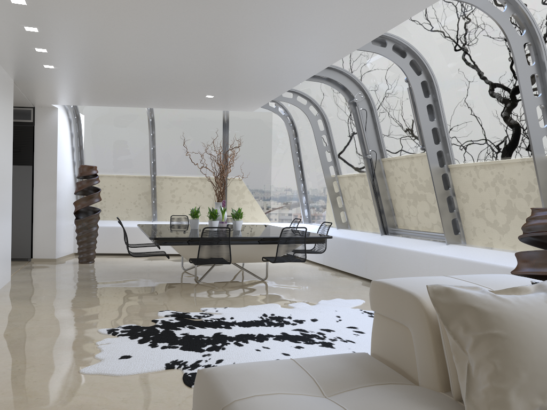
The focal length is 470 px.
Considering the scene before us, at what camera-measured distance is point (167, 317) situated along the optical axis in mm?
4882

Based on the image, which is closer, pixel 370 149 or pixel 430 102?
pixel 430 102

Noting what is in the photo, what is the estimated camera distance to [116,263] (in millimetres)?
8814

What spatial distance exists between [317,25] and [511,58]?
201 centimetres

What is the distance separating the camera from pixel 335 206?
8907 mm

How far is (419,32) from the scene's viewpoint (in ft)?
17.7

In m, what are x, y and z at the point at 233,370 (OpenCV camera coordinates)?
(-0.18, 0.73, 2.09)

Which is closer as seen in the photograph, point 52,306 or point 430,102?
point 52,306

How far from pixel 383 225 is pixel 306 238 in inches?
65.2

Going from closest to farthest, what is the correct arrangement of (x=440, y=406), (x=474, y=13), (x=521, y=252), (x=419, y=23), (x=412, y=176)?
(x=440, y=406), (x=521, y=252), (x=474, y=13), (x=419, y=23), (x=412, y=176)

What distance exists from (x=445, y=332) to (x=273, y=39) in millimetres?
3763

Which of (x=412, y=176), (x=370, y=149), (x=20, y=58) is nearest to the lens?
(x=20, y=58)

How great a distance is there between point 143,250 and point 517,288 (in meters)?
8.99

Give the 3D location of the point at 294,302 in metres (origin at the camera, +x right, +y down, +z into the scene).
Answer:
(0.26, 1.19, 5.79)

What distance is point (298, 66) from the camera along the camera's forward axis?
5.86 metres

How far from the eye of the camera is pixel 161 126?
10.0 metres

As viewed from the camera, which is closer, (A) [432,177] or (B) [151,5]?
(B) [151,5]

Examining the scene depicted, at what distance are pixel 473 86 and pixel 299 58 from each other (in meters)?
1.99

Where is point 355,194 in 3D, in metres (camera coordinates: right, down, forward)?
(1.46, -0.18, 8.41)

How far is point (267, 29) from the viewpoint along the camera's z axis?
4.60 metres

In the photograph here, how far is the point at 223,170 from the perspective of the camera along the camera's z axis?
24.8 ft

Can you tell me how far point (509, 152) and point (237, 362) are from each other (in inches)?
143

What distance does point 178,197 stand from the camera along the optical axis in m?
10.4
